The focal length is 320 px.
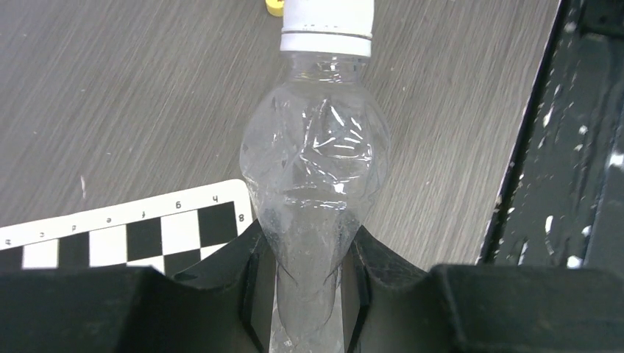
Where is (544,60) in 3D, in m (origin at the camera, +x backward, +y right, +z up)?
(-0.291, 0.215, 0.108)

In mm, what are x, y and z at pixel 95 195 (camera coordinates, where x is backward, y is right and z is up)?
(-319, -219, -18)

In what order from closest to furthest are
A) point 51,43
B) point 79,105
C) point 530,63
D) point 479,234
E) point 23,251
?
1. point 479,234
2. point 530,63
3. point 23,251
4. point 79,105
5. point 51,43

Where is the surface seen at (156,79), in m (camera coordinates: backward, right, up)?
(-0.342, -0.168, 0.106)

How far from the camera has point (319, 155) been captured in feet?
0.317

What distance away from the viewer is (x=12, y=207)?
32.9 cm

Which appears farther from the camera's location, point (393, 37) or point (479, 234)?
point (393, 37)

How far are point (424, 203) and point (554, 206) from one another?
10.3cm

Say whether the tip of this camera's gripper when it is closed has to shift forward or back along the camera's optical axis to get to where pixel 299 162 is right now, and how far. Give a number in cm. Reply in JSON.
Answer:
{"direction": "back", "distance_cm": 5.3}

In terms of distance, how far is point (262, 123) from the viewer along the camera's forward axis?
0.104 meters

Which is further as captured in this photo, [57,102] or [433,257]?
[57,102]

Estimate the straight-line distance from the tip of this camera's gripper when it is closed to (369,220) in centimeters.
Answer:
13.9

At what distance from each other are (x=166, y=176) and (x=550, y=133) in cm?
35.4

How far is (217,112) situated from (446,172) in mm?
226

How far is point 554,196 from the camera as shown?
0.850ft

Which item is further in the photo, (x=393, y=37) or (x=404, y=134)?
(x=393, y=37)

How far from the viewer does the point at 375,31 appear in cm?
31.9

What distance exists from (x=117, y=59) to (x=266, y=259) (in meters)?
0.367

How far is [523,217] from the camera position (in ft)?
0.851

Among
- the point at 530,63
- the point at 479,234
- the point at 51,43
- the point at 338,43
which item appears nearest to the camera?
the point at 338,43

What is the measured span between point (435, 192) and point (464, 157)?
4.1cm

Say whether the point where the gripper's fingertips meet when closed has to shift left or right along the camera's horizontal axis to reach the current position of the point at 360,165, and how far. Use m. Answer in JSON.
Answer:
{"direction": "right", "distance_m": 0.018}

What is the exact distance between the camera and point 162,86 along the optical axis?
33.9cm

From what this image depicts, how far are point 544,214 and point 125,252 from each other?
37.2cm

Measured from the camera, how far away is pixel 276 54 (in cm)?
32.8

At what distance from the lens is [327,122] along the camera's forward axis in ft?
0.319

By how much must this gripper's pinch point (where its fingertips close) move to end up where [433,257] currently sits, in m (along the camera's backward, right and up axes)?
(-0.113, 0.104, -0.048)
